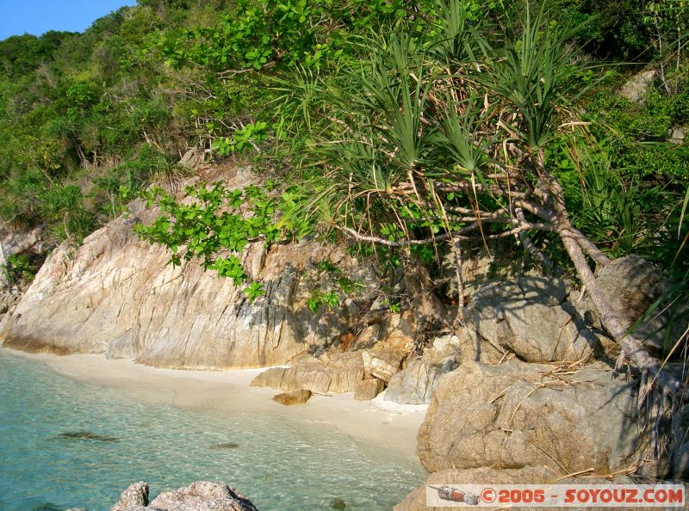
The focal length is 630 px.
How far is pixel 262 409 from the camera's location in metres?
8.22

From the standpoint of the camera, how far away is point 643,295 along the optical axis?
18.7 ft

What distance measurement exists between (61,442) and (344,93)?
16.8 ft

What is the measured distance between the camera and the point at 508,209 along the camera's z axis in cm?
619

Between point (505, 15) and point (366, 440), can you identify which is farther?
point (366, 440)

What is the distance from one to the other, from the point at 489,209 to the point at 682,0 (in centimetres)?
434

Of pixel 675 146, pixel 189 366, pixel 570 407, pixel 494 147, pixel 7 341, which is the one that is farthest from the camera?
pixel 7 341

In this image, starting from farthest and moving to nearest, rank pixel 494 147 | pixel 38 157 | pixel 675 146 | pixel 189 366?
pixel 38 157
pixel 189 366
pixel 494 147
pixel 675 146

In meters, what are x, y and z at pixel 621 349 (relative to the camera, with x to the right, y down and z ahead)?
(2.59, 0.88, 5.87)

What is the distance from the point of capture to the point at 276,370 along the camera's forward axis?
9.44 m

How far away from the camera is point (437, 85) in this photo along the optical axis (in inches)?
250

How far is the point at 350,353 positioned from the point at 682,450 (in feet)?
17.6

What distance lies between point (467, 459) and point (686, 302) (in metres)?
2.29

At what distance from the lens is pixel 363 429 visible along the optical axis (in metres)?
7.24

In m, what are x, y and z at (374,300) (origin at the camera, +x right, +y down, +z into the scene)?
(0.49, 0.75, 10.33)

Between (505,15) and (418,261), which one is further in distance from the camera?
(418,261)

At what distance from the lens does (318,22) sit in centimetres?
893

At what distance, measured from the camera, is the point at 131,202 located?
655 inches

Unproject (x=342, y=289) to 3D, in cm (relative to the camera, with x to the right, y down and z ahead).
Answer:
(-3, 52, 961)

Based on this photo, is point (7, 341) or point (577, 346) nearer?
point (577, 346)

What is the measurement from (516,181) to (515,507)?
299 centimetres

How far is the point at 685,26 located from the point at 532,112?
229 inches

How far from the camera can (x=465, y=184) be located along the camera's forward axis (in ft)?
19.1
